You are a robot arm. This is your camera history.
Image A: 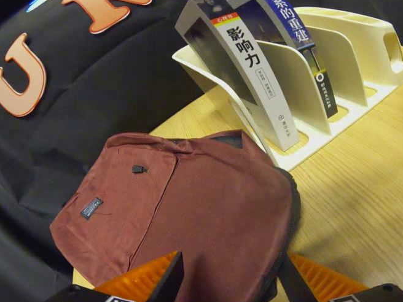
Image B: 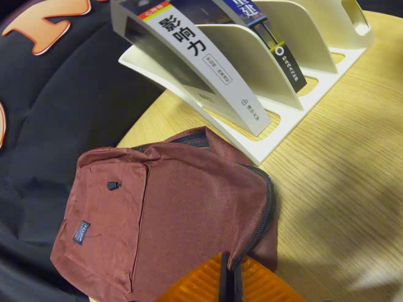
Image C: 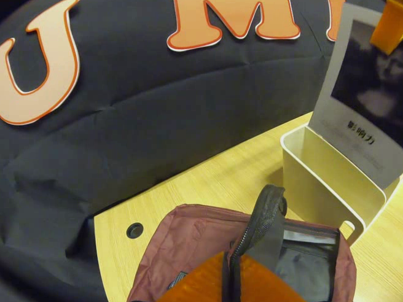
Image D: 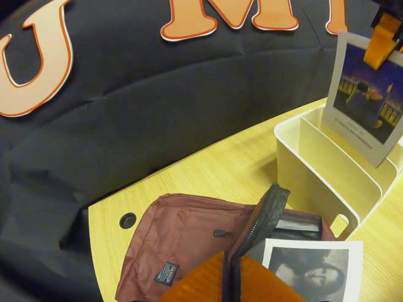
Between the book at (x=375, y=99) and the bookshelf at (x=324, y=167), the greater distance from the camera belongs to the bookshelf.
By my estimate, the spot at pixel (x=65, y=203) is 479 millimetres from the camera.
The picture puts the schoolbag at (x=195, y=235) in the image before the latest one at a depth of 341 millimetres.
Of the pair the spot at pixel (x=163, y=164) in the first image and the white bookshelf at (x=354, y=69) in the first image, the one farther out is the spot at pixel (x=163, y=164) in the first image.
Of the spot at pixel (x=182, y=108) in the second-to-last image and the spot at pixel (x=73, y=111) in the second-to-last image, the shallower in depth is the spot at pixel (x=73, y=111) in the second-to-last image.
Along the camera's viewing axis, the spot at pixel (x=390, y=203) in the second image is 100 millimetres out.
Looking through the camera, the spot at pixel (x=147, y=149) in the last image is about 524 millimetres away.
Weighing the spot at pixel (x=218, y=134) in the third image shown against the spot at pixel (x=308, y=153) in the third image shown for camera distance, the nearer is the spot at pixel (x=308, y=153) in the third image shown.
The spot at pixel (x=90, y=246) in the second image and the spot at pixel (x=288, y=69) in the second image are 420 millimetres apart.
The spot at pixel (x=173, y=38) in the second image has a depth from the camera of 143 millimetres.
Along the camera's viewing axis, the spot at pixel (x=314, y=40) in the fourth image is 468 millimetres out.
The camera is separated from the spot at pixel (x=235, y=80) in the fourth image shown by 481 millimetres.
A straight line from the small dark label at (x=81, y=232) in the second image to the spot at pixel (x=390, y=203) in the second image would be 443 millimetres long.
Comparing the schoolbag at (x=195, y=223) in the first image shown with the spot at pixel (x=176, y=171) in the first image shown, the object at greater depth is the spot at pixel (x=176, y=171) in the first image shown.
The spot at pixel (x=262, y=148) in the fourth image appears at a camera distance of 597 millimetres.
